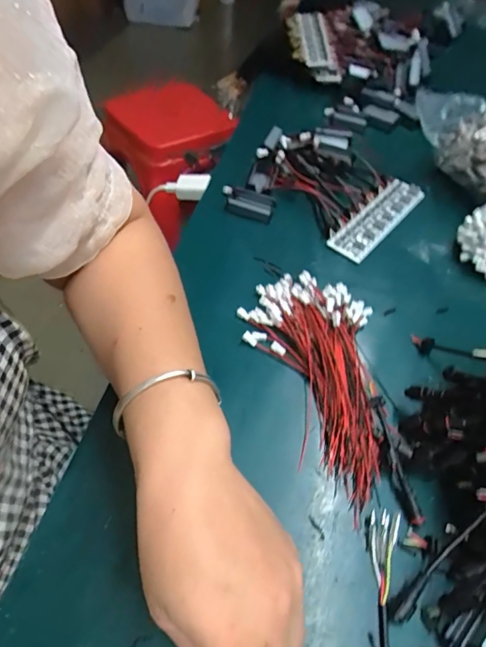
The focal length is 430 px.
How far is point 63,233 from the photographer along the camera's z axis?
24.6cm

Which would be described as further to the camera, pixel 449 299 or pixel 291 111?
pixel 291 111

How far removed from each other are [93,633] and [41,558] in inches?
2.30

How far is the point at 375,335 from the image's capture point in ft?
1.322

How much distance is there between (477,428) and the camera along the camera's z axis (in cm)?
28.3

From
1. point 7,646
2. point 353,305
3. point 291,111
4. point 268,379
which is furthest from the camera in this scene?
point 291,111

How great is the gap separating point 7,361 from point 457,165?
0.539m

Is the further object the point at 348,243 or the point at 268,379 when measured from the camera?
the point at 348,243

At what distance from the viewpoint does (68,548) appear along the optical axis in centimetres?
25.1

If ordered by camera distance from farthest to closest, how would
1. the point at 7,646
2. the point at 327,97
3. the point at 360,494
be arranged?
the point at 327,97 → the point at 360,494 → the point at 7,646

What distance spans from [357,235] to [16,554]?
1.428 ft

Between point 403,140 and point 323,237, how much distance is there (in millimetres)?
266

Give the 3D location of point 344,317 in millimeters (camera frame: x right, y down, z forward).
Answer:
(92, -3, 393)

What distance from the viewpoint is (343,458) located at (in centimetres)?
30.9

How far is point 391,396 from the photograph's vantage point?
13.97 inches

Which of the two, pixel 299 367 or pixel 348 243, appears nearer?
pixel 299 367

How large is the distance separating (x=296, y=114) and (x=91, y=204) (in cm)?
69.6

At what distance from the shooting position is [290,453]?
317 mm

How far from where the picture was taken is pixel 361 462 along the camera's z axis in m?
0.304

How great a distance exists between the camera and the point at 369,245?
18.86 inches

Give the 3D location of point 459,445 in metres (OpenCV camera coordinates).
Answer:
(0.149, 0.085, 0.289)

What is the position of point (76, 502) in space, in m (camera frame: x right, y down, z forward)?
(-0.111, 0.120, 0.269)

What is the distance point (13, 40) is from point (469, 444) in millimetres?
327
